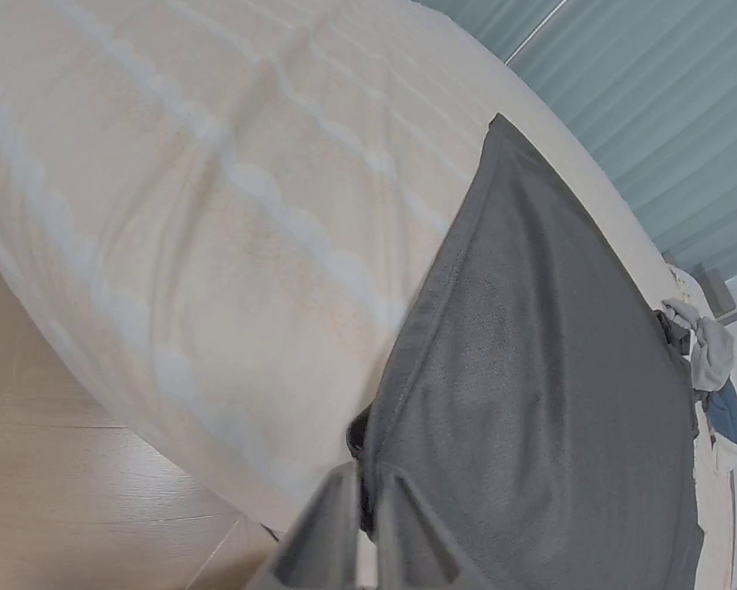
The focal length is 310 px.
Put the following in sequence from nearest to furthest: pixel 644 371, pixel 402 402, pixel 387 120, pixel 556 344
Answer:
1. pixel 402 402
2. pixel 556 344
3. pixel 387 120
4. pixel 644 371

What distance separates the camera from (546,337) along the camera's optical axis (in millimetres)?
167

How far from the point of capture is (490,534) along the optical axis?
0.315 feet

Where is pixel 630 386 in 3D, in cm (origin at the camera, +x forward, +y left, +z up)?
(21.6, -23.6, -7.9)

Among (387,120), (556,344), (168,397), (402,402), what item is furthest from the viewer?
(387,120)

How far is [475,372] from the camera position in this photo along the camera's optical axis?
0.127 metres

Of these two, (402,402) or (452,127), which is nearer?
(402,402)

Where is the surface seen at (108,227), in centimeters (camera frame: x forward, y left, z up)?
(8.2, 8.7, 2.4)

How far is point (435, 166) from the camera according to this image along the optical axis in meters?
0.200

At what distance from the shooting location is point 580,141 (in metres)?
1.216

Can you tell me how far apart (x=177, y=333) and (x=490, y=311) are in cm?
13.6

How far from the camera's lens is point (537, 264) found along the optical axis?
195 mm

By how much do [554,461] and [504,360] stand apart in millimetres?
61

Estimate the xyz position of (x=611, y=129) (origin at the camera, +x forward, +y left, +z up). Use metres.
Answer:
(1.103, -1.129, 0.787)

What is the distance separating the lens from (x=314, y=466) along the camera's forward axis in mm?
89

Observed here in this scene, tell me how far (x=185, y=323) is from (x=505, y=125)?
1.261 ft

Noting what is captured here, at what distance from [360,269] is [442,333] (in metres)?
0.044

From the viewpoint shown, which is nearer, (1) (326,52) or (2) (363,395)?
(2) (363,395)

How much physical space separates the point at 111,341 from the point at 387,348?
96mm

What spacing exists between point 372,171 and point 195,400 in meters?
0.138

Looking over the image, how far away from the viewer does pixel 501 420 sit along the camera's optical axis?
0.403 ft

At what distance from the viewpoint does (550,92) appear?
115.7 cm

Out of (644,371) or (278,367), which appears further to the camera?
(644,371)
